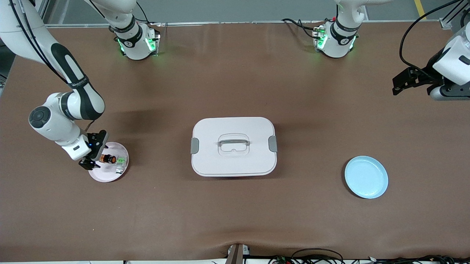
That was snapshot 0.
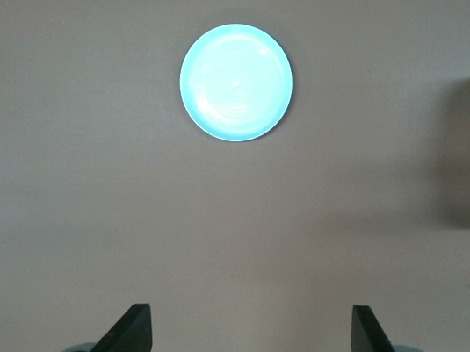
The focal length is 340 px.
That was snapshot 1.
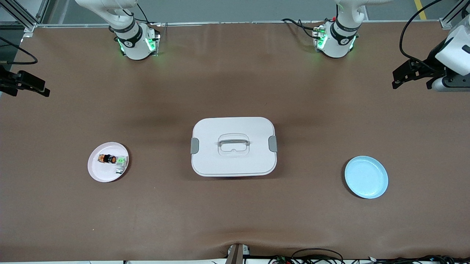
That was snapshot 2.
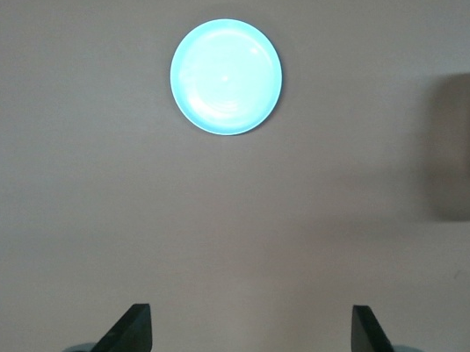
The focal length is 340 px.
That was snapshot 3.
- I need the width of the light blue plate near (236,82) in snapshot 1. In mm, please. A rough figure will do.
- Something like 187 mm.
